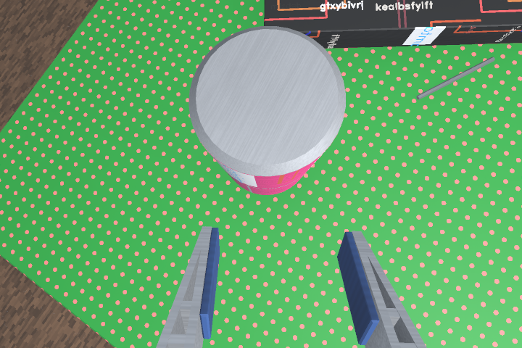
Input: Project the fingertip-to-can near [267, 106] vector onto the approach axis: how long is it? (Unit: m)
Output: 0.046
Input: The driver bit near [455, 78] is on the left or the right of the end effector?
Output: right
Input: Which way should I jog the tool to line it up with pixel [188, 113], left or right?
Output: left
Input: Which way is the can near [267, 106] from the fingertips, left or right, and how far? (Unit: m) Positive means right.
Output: -0.004
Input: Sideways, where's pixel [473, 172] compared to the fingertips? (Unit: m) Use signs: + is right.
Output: 0.156
